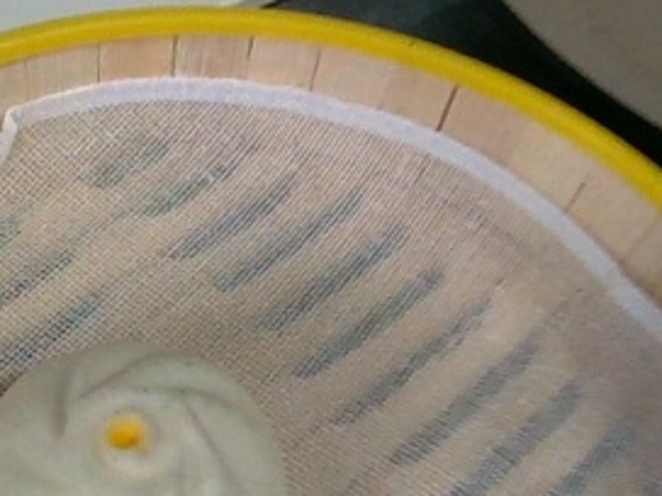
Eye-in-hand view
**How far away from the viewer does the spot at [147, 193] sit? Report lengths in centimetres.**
approximately 22.5 cm

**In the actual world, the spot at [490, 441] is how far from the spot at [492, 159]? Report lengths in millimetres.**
approximately 68 mm

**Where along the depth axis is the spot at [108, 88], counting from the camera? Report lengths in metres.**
approximately 0.217 m

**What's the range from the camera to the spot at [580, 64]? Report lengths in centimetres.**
approximately 26.2 cm

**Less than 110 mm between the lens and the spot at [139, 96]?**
no

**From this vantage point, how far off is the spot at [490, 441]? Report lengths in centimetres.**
approximately 20.3 cm

